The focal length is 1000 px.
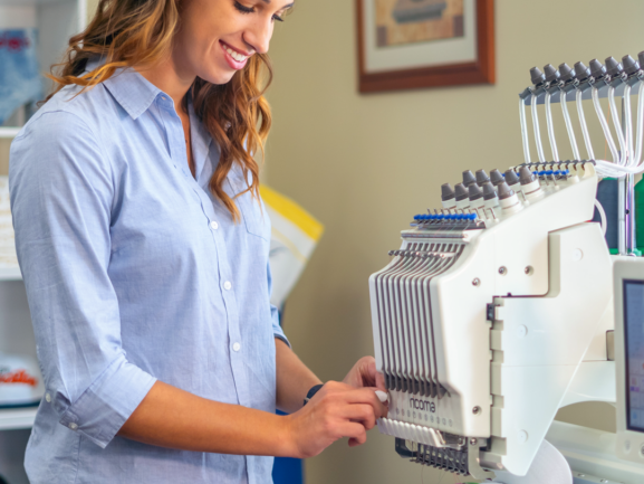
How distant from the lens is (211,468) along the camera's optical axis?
132 centimetres

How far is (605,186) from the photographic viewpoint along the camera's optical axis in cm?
140

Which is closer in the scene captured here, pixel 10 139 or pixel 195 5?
pixel 195 5

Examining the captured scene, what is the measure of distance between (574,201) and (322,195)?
1.77 metres

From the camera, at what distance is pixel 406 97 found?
8.32ft

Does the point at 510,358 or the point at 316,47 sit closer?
the point at 510,358

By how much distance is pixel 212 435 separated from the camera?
1.20 metres

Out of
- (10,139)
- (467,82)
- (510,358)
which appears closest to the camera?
(510,358)

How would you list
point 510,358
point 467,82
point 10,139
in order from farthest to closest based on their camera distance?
1. point 10,139
2. point 467,82
3. point 510,358

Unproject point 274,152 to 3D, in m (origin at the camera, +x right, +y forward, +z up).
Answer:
(-0.15, 3.21, 0.29)

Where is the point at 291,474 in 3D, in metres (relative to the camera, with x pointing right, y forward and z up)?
(-0.08, 2.61, -0.60)

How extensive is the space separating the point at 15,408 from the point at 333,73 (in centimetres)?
126

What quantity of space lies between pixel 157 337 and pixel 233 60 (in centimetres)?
38

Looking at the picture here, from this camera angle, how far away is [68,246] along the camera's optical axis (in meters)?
1.15

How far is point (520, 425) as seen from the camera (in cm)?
117

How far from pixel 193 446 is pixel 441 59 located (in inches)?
56.0

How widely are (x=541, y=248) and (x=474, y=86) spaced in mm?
1148

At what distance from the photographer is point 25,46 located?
266 cm

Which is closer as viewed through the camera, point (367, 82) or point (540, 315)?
point (540, 315)

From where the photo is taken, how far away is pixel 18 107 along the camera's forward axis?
2.66 m

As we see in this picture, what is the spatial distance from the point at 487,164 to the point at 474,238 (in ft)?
3.57

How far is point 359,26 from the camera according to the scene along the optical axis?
2698mm

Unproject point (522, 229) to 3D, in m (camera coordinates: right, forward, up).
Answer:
(0.24, 1.18, 0.01)
